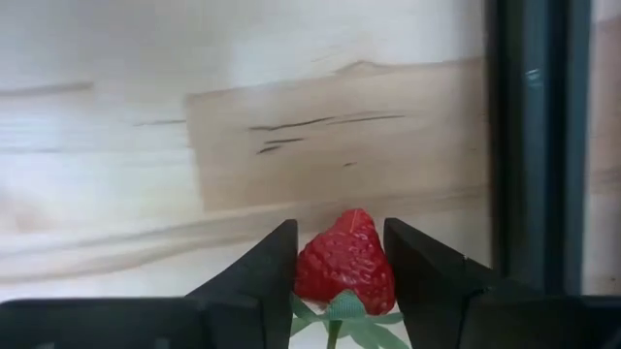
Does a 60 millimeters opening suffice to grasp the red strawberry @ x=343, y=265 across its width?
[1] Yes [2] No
1

